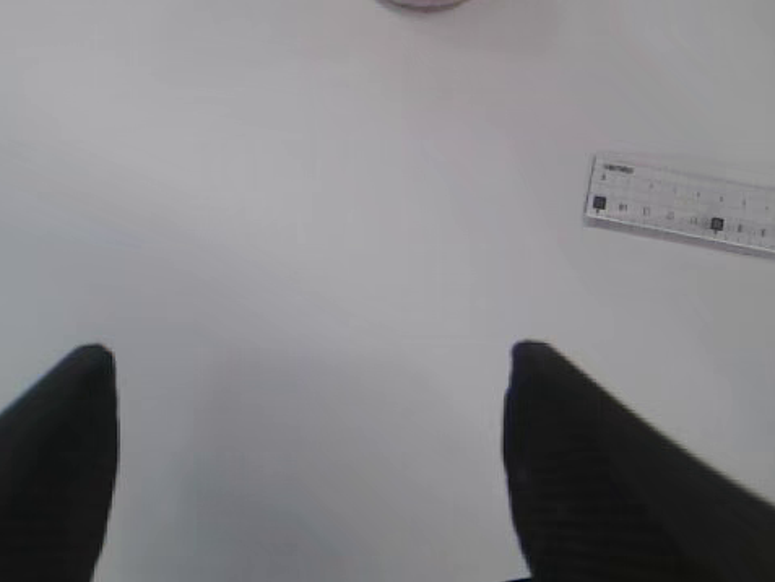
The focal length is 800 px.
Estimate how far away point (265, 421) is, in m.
0.303
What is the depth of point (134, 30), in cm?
29.6
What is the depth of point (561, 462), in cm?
9.8
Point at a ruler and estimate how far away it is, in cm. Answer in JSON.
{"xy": [634, 197], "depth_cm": 32.9}
